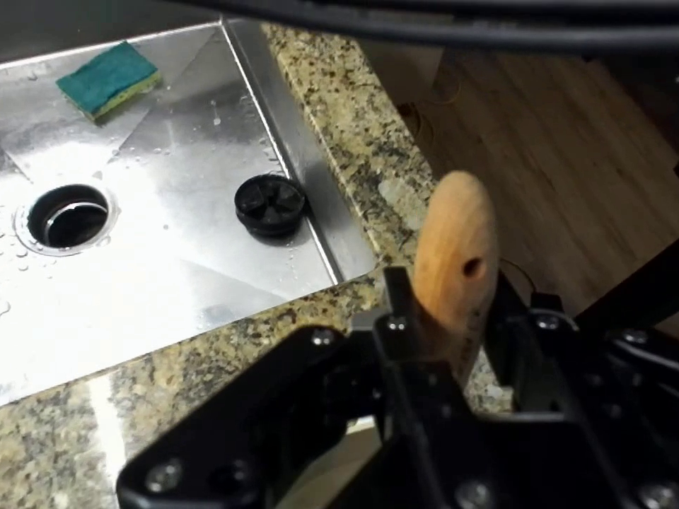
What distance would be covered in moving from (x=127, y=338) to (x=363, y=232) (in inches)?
11.53

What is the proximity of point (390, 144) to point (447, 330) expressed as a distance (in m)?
0.40

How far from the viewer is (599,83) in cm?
180.6

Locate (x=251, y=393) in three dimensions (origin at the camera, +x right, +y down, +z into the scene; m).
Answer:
(-0.017, 0.027, 0.101)

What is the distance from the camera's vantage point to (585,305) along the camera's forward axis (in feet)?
4.68

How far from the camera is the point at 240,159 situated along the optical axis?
0.69 meters

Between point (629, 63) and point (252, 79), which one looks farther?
point (629, 63)

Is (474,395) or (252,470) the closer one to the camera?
(252,470)

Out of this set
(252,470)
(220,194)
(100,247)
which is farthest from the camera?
(220,194)

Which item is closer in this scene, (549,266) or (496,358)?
(496,358)

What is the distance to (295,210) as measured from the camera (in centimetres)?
62.8

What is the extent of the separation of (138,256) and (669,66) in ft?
6.61

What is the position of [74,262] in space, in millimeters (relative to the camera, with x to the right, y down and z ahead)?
(-306, 9, 608)

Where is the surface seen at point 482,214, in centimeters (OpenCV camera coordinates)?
(3.8, -1.1, 13.7)

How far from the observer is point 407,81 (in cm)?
148.9

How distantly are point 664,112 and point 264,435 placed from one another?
2080 mm

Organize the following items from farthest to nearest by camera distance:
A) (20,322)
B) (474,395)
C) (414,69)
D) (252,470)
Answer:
(414,69), (20,322), (474,395), (252,470)

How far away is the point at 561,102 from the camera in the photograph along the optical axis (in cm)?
175.4

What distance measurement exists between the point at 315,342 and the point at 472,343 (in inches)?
2.14

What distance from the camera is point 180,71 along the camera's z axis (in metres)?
0.74

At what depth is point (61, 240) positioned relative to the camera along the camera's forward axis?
632 mm

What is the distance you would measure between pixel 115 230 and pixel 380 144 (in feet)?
1.12

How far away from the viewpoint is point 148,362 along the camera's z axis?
15.87 inches
